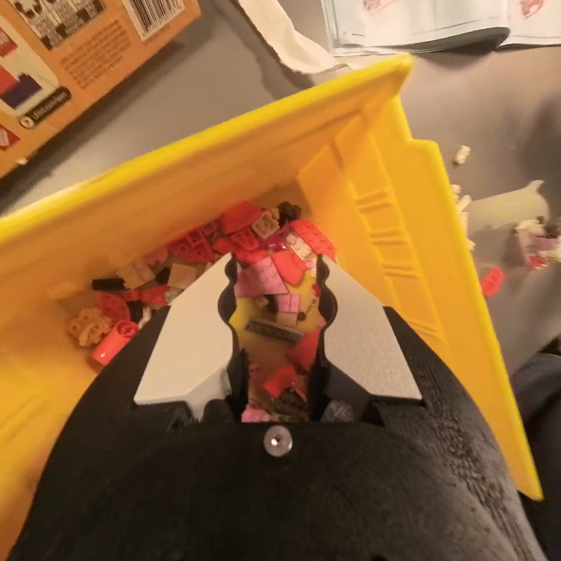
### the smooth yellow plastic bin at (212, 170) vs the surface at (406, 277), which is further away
the surface at (406, 277)

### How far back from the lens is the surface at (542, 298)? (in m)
0.308 metres

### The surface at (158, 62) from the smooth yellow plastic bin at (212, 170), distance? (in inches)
4.9 inches

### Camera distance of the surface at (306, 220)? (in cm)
18.6 centimetres

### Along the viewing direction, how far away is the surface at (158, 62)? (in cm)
15.0 centimetres

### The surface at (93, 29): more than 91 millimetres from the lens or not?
yes

